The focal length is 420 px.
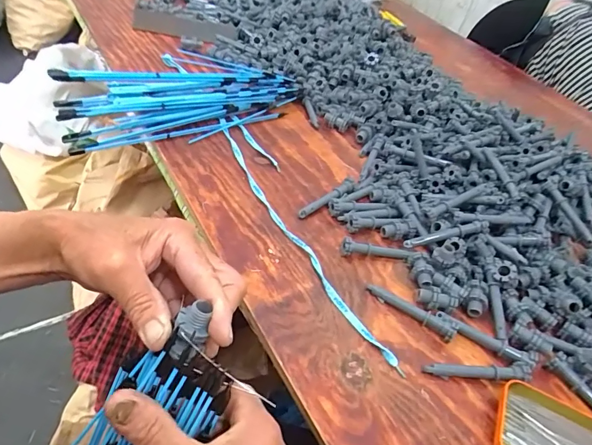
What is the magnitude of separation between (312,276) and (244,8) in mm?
732

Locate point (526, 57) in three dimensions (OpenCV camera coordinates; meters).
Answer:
(0.664, -0.474, 1.204)

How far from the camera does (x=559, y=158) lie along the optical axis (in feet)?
2.050

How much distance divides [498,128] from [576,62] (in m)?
0.745

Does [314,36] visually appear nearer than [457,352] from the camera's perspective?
No

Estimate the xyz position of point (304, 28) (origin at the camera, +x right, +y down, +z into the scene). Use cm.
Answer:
(1.6, -37.3, 80.3)

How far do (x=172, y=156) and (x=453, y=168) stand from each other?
37.2 centimetres

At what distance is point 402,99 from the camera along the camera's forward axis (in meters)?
0.691

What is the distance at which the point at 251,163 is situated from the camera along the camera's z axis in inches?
22.18

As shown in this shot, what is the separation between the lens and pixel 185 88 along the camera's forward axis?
583 millimetres

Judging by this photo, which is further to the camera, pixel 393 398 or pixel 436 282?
pixel 436 282

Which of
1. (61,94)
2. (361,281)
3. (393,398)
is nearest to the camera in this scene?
(393,398)

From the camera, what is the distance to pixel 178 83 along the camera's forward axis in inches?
22.70

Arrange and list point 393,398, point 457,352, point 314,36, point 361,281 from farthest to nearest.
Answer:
point 314,36 → point 361,281 → point 457,352 → point 393,398

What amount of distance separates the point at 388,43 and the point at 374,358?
0.642 metres

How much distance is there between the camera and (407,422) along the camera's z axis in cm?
34.9

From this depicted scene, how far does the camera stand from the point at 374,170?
571 mm

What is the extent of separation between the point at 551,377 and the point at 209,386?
35.4 centimetres

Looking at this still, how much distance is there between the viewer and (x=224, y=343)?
242 millimetres

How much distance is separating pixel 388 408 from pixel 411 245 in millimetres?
194

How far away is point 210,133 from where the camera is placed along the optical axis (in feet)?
1.955

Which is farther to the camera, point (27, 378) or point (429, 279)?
point (27, 378)

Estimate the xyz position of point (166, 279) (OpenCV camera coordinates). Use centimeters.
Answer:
(-9.5, 4.2, 30.5)
